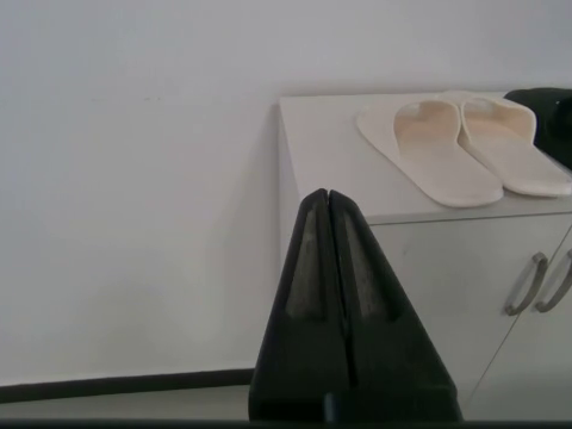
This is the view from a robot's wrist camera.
<question>How far apart are pixel (306, 100) and pixel (493, 37) in real space, point to point? No need to be exact.</question>
<answer>23 centimeters</answer>
<question>How far apart are pixel (308, 101) and pixel (361, 75) in real space, point to point? No need to be exact.</question>
<answer>7 centimeters</answer>
<question>How far apart are pixel (70, 378) and pixel (385, 68) in real space, point to point? No need to be exact.</question>
<answer>70 centimeters</answer>
<question>am i right that pixel (70, 378) is further from camera than pixel (385, 68)</question>
<answer>yes</answer>
<question>How far is pixel (308, 101) from where the picture was taken? No need to be exact.</question>
<answer>43 centimeters</answer>
<question>What's the distance from my viewpoint to pixel (306, 100)? No need to be exact.</question>
<answer>43 centimeters</answer>
<question>i need the depth for pixel (361, 75)
No need to be exact.</question>
<answer>44 centimeters</answer>
<question>What's the camera's distance to pixel (493, 37)? No need to be exact.</question>
<answer>44 centimeters</answer>
